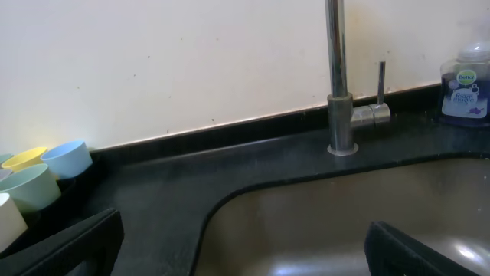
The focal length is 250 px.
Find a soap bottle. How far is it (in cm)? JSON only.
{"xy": [465, 71], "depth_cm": 36.8}
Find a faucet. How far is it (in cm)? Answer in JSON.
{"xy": [349, 118], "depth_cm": 37.3}
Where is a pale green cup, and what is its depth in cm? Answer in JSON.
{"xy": [31, 186], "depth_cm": 38.7}
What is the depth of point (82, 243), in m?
0.075
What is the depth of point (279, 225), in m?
0.407
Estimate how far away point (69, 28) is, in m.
0.439
